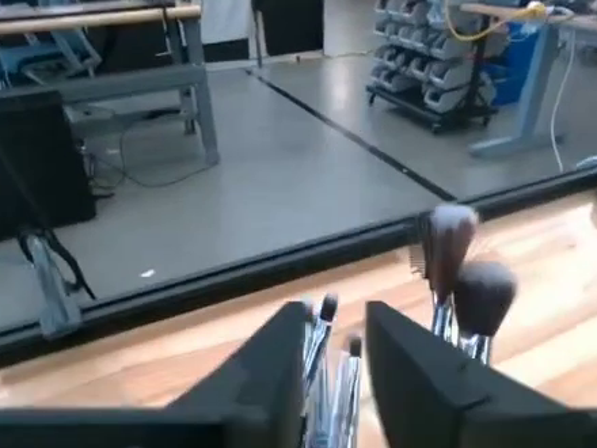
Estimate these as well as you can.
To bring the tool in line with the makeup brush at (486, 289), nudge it right.
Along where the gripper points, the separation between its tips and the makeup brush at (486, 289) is 4.6 centimetres.
